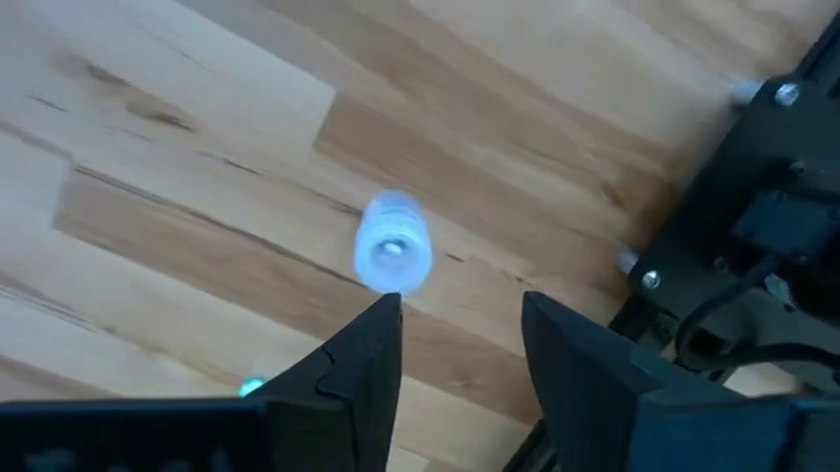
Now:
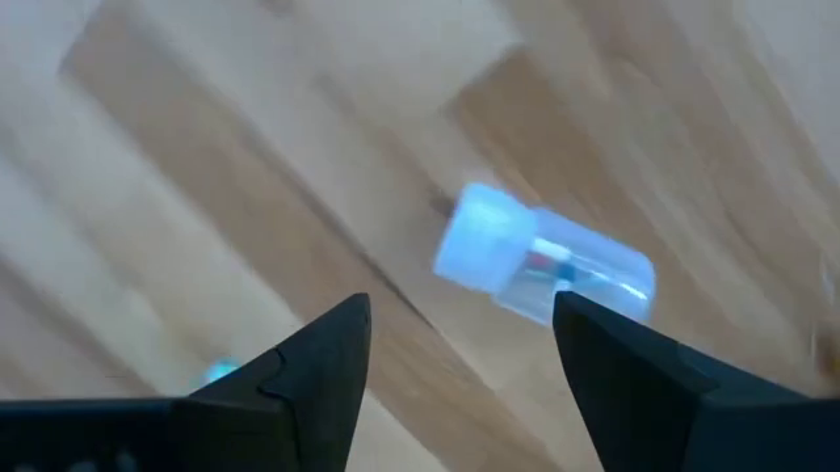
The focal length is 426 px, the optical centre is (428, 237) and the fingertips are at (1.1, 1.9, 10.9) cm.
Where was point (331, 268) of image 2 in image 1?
[298, 281]
